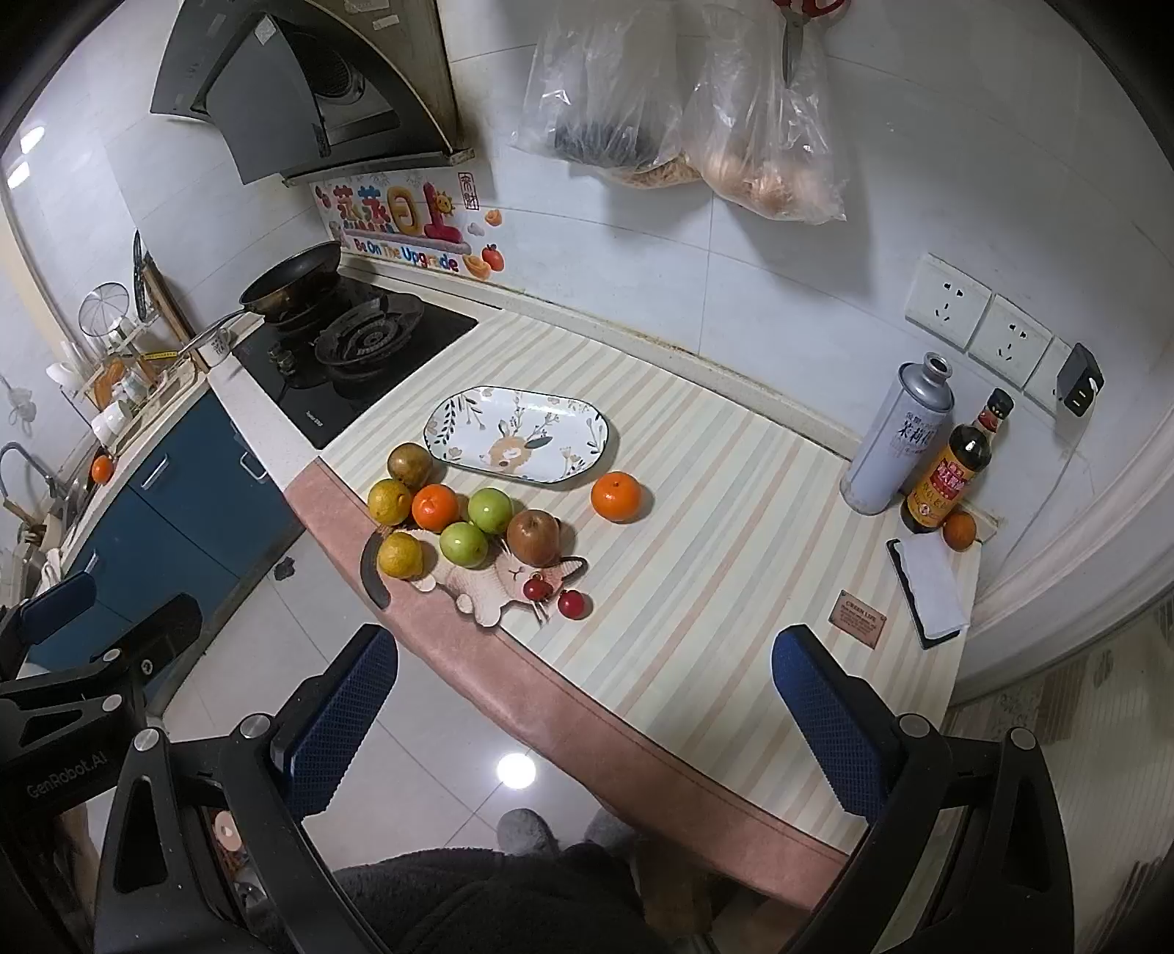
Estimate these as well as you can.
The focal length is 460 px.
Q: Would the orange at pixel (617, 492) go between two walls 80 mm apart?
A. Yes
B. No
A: A
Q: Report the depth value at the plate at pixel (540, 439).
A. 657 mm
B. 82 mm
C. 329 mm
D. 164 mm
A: A
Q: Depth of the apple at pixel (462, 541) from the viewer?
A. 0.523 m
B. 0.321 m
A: A
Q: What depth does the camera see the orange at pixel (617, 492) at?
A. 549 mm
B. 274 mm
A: A
